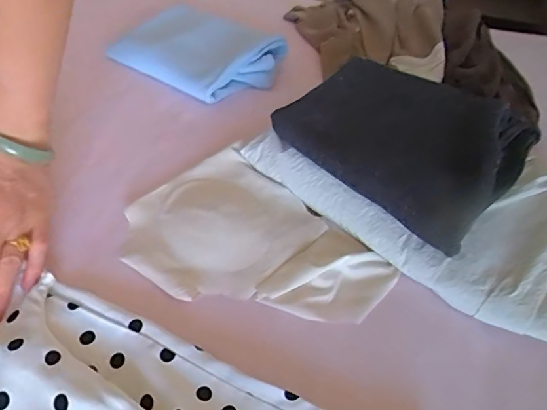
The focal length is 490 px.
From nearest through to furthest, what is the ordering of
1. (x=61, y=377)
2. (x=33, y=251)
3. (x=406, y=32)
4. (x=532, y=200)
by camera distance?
(x=61, y=377) < (x=33, y=251) < (x=532, y=200) < (x=406, y=32)

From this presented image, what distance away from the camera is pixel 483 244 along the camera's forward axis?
17.77 inches

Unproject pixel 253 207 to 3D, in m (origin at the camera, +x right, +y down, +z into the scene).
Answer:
(-0.020, 0.003, 0.495)

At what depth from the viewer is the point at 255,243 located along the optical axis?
462mm

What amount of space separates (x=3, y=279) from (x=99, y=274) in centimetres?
7.5

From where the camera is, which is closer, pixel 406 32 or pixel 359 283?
pixel 359 283

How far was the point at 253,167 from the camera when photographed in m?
0.52

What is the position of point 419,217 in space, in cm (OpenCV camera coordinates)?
(13.1, 1.1, 44.3)

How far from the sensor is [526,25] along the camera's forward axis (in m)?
1.39

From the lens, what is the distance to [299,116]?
506 mm

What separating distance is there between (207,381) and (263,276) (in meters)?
0.11

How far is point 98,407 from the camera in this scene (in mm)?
335

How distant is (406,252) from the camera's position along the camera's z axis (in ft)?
1.51

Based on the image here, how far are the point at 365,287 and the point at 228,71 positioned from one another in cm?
32.9

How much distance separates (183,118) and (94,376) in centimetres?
34.2

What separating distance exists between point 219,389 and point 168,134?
32.3cm

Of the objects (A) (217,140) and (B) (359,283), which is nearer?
(B) (359,283)

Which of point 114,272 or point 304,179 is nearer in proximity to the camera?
point 114,272

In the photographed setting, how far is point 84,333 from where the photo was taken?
38.3cm

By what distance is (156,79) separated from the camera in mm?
632

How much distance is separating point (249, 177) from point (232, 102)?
15.9 cm

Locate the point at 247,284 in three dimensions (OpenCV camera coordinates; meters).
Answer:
(-0.023, 0.070, 0.430)

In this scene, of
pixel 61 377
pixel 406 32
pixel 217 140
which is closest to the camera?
pixel 61 377
